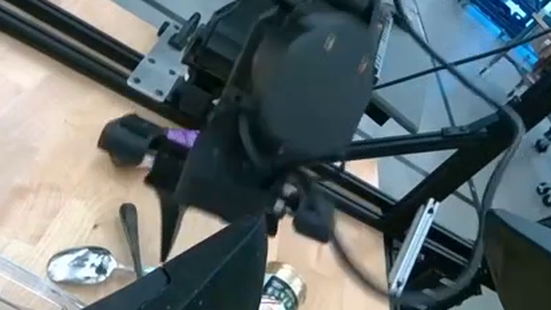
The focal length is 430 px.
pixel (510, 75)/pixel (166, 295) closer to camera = pixel (166, 295)
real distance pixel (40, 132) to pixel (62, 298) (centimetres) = 18
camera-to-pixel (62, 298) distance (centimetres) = 39
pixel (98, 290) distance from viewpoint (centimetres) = 41
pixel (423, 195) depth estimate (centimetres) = 63
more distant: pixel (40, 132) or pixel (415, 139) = pixel (415, 139)
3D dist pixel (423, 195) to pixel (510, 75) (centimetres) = 502
